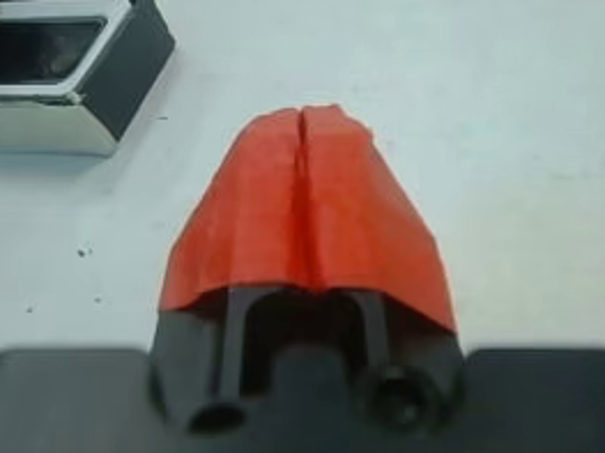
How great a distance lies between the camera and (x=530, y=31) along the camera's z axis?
18.4 centimetres

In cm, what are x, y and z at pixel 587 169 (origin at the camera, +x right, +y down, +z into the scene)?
(6.3, -1.3, 15.1)

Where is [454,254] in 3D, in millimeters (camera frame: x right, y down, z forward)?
(32, 6, 147)

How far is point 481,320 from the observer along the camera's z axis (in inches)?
5.35

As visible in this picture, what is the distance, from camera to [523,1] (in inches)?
7.53

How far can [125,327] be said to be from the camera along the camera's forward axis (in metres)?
0.16

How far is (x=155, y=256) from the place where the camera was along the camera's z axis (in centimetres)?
16.9

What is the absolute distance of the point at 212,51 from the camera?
0.708 ft

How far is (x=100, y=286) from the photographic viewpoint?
0.551ft

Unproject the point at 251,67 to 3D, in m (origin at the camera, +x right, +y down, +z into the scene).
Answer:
(-0.015, -0.048, 0.206)

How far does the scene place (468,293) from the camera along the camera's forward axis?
0.461ft

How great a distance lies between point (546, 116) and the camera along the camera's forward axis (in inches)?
6.45
